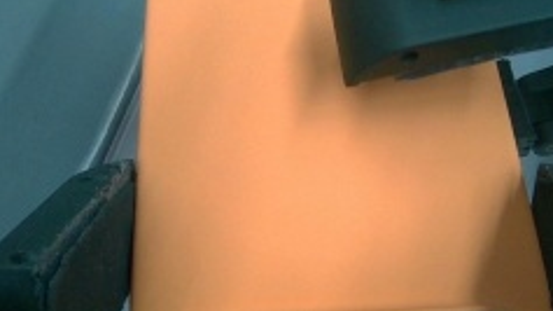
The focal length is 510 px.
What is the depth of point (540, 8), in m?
0.069
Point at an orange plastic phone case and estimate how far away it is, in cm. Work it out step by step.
Pixel: (334, 237)
Edge pixels: (138, 159), (516, 159)
Apparent size = 516 - 138 = 378 px
True size ≈ 6.6 cm
Distance from the camera = focal length * true size / apparent size = 510 * 6.6 / 378 = 8.9 cm
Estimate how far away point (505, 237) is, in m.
0.083
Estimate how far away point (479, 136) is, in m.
0.089
